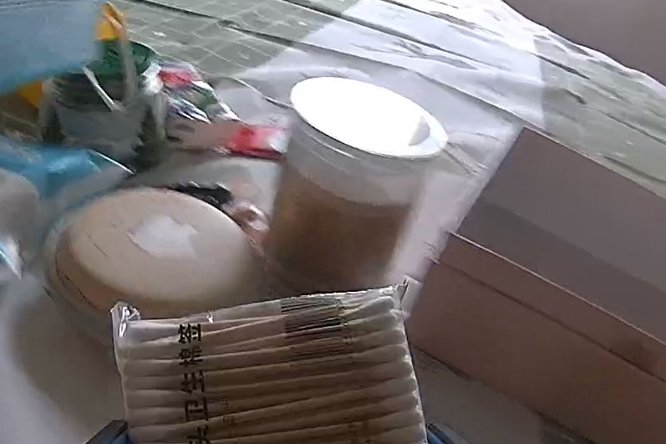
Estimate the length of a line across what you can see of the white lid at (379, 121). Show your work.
Real span ≈ 7.8 cm
Opposite edges: (290, 95), (446, 141)
Apparent span = √((446 − 290)² + (141 − 95)²) = 163 px
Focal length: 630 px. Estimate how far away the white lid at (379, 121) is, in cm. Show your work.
Distance from the camera = focal length × real span / apparent span = 630 × 7.8 / 163 = 30.1 cm
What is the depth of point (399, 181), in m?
0.276
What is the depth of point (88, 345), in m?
0.263
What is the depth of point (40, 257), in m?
0.296
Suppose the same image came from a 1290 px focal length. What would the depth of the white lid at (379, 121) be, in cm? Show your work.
Distance from the camera = focal length × real span / apparent span = 1290 × 7.8 / 163 = 61.7 cm
